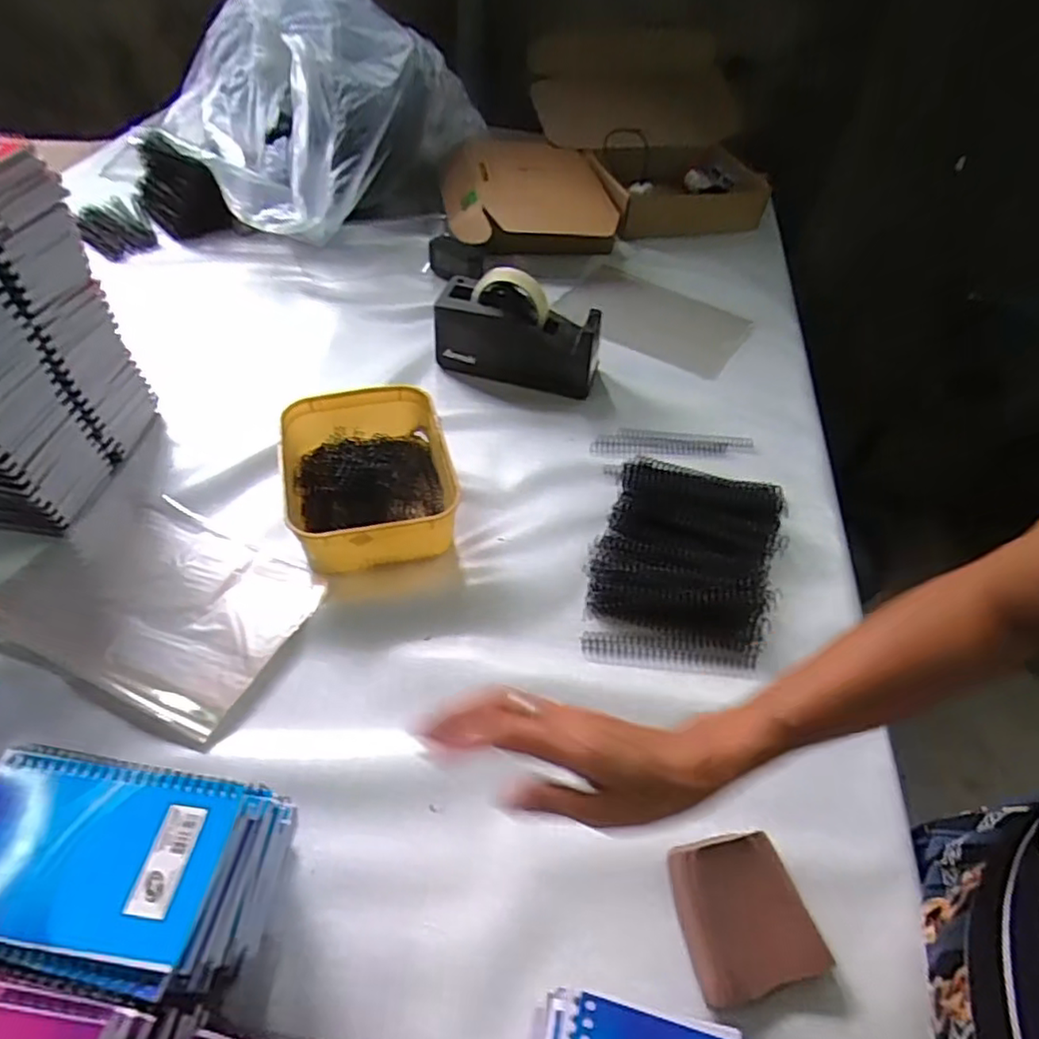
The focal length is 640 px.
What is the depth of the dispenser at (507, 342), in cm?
78.4
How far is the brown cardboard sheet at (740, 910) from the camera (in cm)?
42.6
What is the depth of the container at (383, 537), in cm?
64.1
